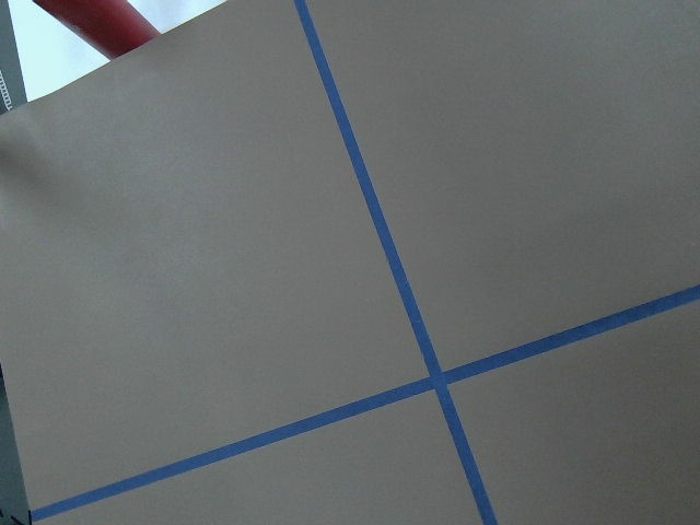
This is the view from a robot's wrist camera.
Give me the range from the camera to pixel x=629, y=413. Answer: Somewhere near 36.3 centimetres.
camera to pixel x=576, y=150 distance pls Answer: Roughly 39.6 centimetres from the viewpoint.
Hey, which is nearer the camera, pixel x=69, y=115 or pixel x=370, y=175? Answer: Looks like pixel x=370, y=175.
At what distance from the camera does pixel x=301, y=66 appear? Answer: Around 46.4 centimetres.
How much distance lies between pixel x=58, y=113 and pixel x=632, y=253, point to point? Answer: It comes to 55.1 centimetres.
Which of pixel x=632, y=253 and pixel x=58, y=113 is at the greater distance from the camera? Answer: It's pixel x=58, y=113.
What is the distance between pixel x=629, y=413 and pixel x=69, y=115, measured point to point? Answer: Somewhere around 57.4 centimetres.
